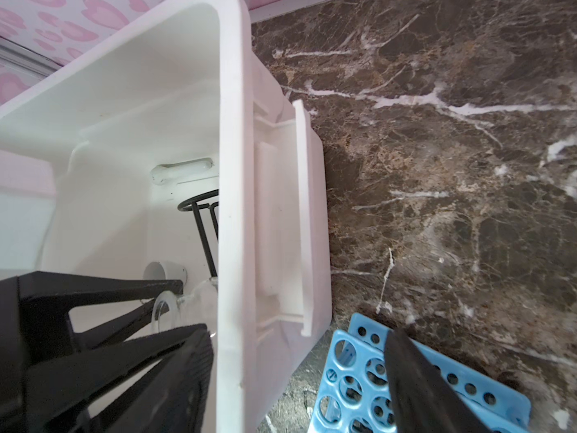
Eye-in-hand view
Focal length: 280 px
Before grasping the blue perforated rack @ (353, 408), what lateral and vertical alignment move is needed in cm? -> right by 4.2; down by 12.3
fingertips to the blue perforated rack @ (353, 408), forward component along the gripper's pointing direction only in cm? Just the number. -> 4.3
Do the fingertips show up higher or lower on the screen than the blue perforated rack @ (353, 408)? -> higher
